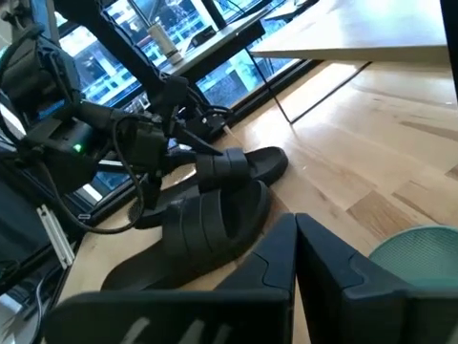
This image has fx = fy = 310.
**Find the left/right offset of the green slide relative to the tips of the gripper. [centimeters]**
10.5 centimeters right

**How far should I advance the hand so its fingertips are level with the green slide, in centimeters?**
~8.3 centimeters

